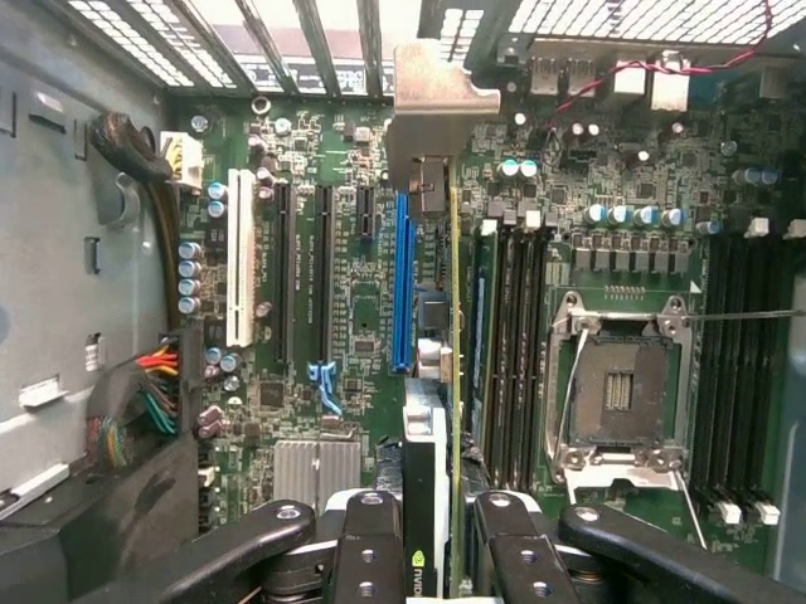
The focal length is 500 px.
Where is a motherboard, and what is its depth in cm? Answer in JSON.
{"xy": [625, 229], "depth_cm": 25.6}
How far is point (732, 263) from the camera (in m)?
0.25
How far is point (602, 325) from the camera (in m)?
0.26
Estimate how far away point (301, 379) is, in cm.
25.9
